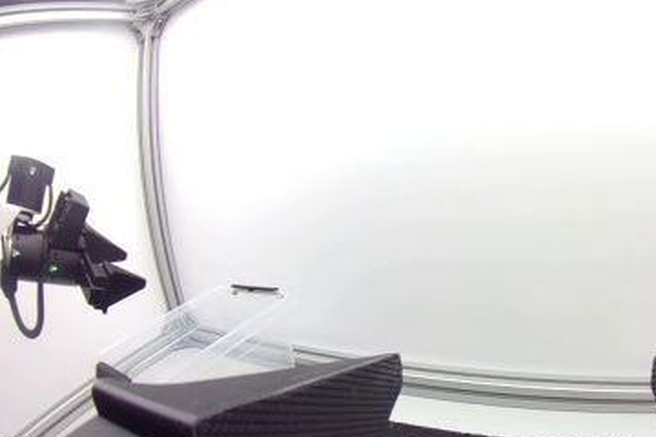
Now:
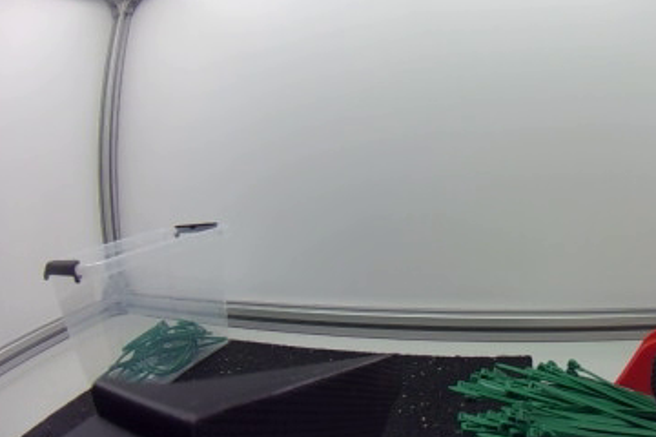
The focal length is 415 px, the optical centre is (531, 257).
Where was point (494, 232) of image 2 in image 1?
[585, 300]
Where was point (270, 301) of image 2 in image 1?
[340, 354]
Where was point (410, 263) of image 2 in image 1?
[493, 328]
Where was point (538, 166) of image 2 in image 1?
[636, 230]
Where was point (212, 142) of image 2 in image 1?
[260, 188]
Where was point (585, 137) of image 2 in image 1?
out of view
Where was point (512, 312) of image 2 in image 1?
[602, 381]
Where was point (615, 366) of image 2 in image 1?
out of view
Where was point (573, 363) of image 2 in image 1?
out of view
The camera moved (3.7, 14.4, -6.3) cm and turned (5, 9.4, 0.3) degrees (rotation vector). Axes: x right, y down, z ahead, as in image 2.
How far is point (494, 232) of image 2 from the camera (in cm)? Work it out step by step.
Match in image 1: (585, 300)
Lens distortion: small
With the camera's turn undone = (585, 300) rotated by (-5, -9.4, -0.3) degrees = (517, 337)
Shift in y = 337 − 232 = 105 px
Pixels from centre = 337 − 257 = 80 px
Depth = (focal length × move down − pixels from centre × move ahead) / shift = (415 × 14.4 − 80 × (-6.3)) / 105 = (5976 − (-504)) / 105 = 6480 / 105 = 61.7 cm
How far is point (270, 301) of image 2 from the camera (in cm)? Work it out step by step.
Match in image 1: (340, 354)
Lens distortion: too large to triangulate
Depth ≈ 63.0 cm
